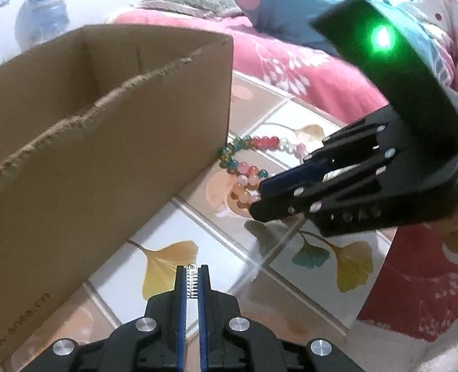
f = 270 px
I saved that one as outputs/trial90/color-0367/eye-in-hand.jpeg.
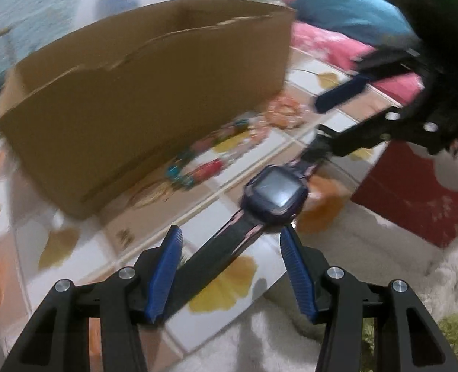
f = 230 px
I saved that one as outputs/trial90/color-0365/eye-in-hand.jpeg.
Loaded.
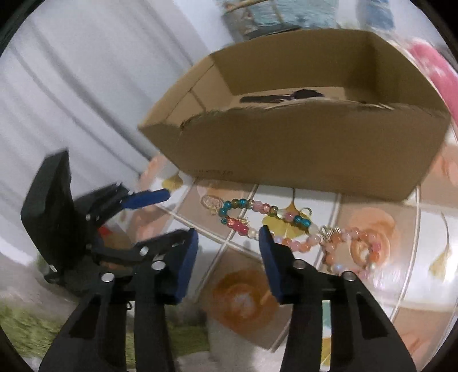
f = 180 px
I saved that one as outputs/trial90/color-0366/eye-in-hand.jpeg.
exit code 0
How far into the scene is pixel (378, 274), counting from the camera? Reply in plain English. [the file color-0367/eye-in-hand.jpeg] Pixel (378, 274) sits about 6.9 inches away.
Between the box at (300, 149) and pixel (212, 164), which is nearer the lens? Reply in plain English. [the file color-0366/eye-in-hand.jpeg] The box at (300, 149) is in front.
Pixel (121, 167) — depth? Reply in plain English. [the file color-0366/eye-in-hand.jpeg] Roughly 43.7 inches from the viewpoint.
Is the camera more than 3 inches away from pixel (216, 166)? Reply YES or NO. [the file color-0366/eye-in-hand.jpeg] YES
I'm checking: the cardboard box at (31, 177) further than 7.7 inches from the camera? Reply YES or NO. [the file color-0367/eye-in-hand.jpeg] NO
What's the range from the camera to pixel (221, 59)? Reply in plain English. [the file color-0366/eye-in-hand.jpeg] Roughly 10.3 inches.
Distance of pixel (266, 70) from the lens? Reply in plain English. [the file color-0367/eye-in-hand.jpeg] That's 15.2 inches.
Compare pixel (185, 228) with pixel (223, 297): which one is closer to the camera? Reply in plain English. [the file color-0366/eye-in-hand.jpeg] Pixel (223, 297), it seems.
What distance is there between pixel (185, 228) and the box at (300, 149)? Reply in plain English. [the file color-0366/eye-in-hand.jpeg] Straight line: 6.5 inches.
